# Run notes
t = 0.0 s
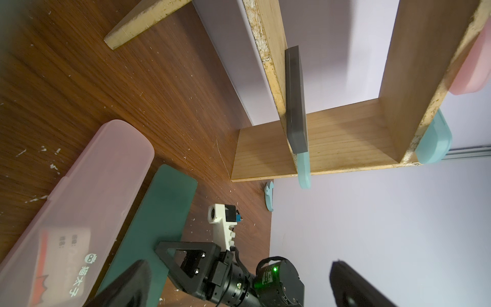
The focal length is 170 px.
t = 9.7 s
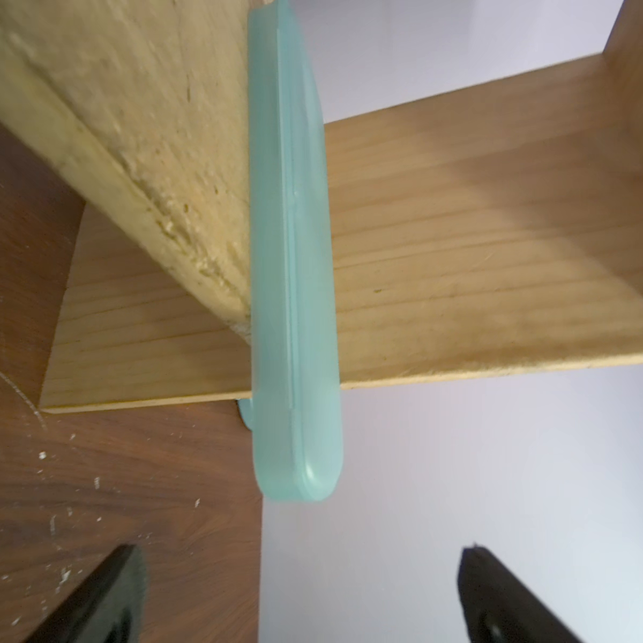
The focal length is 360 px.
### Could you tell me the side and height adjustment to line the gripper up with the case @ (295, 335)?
left: 0.7 centimetres and up: 3.2 centimetres

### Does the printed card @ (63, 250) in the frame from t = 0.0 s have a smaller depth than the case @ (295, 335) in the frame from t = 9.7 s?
no

